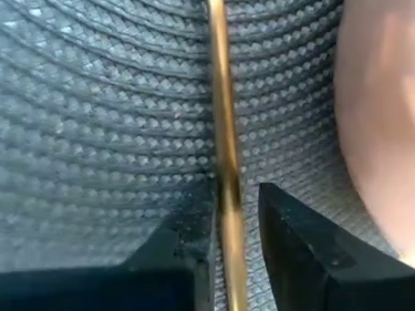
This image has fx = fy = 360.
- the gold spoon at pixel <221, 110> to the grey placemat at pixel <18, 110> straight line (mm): 52
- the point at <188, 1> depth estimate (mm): 91
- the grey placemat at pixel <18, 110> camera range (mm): 80
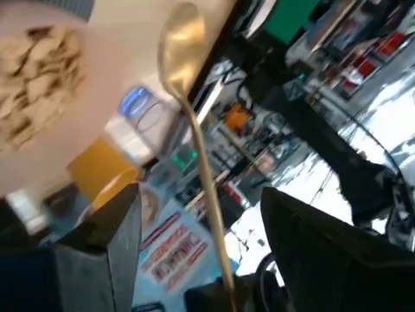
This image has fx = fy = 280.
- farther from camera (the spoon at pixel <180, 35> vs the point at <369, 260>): spoon at pixel <180, 35>
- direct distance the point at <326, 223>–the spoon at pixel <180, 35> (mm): 382
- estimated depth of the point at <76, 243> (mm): 57
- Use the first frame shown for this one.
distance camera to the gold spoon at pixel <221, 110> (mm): 103
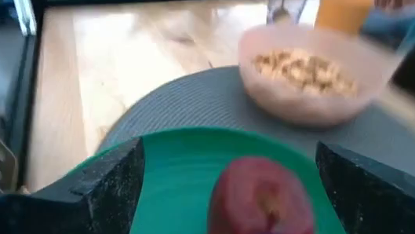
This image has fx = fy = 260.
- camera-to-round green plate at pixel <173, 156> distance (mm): 229
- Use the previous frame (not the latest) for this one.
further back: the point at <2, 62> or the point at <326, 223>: point at <2, 62>
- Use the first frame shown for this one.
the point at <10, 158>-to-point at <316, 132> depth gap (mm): 41
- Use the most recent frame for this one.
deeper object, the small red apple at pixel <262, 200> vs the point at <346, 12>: point at <346, 12>
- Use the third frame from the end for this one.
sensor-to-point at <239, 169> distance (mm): 112
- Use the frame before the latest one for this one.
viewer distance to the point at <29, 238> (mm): 320
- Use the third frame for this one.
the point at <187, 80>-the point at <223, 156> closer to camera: point at <223, 156>
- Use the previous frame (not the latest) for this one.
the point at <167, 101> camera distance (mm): 549
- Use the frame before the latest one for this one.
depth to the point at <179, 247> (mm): 499
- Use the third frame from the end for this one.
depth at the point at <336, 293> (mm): 62
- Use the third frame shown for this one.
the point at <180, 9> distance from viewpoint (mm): 553
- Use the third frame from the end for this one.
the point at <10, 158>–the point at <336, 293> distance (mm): 74
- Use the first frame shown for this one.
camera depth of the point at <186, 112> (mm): 99
